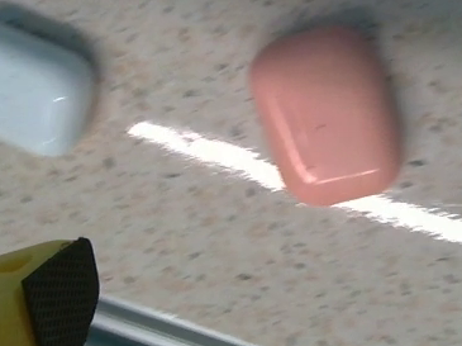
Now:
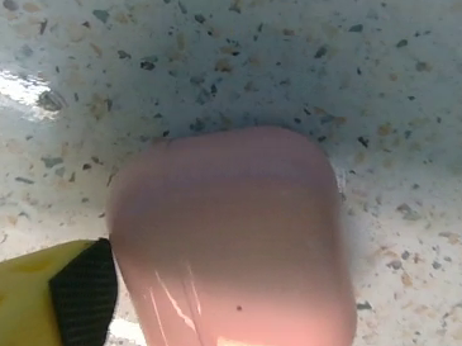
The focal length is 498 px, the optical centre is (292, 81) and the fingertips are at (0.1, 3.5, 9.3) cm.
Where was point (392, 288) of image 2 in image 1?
[438, 147]
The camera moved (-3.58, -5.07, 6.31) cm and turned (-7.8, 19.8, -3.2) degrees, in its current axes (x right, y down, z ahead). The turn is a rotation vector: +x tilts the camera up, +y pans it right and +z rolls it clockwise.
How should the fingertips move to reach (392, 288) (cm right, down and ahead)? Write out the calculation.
Same point in image 1: (438, 147)
Lens distortion: small
Corrected for the turn = (438, 147) rotated by (7.8, -19.8, 3.2) degrees = (259, 80)
Shift in y = 80 - 288 = -208 px
Pixels from centre = 80 - 81 = -1 px
Depth = (focal length * move down - pixels from centre * move ahead) / shift = (498 * (-5.07) - (-1) * 6.31) / (-208) = (-2524.86 - (-6.31)) / (-208) = -2518.55 / (-208) = 12.1 cm
Right of the camera = (x - centre x) * depth / focal length = (392 - 292) * 12.1 / 498 = 2.4 cm
Down from the camera = (y - centre y) * depth / focal length = (288 - 81) * 12.1 / 498 = 5.0 cm
Offset = (right, down, depth) - fingertips = (2.4, 5.0, 12.1) - (0.1, 3.5, 9.3) = (2.3, 1.5, 2.8) cm
Between the fingers? no
